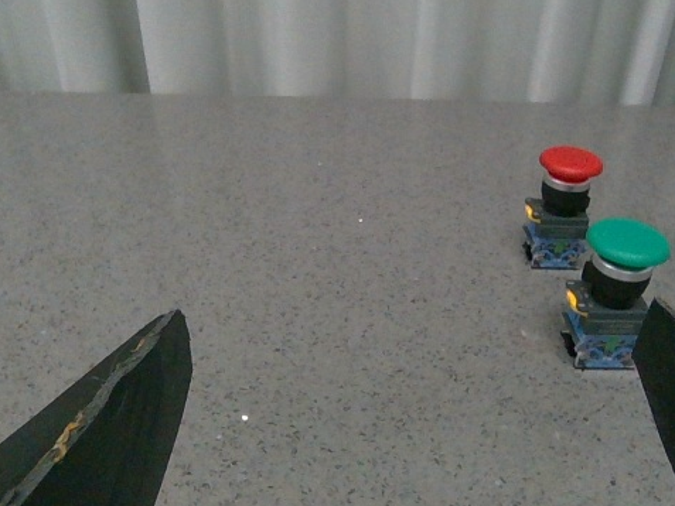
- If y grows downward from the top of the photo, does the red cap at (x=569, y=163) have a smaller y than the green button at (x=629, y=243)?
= yes
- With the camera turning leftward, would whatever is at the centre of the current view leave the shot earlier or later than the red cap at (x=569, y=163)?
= later
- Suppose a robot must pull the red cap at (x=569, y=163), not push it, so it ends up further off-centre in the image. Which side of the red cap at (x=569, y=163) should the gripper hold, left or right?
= right
